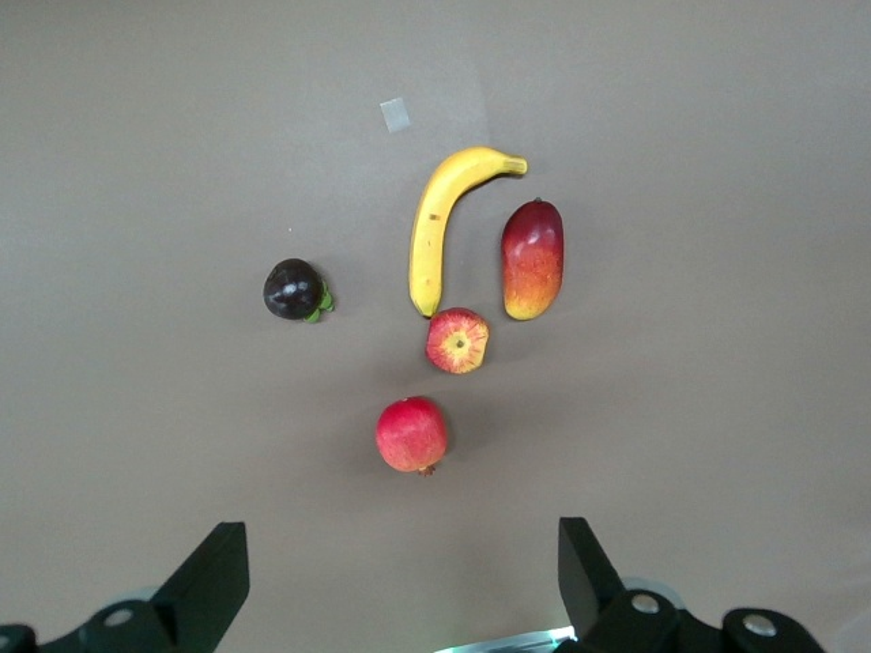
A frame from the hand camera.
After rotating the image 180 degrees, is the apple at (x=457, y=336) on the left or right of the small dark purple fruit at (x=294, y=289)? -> Left.
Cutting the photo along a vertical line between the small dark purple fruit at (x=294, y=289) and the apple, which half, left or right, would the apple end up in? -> Right.
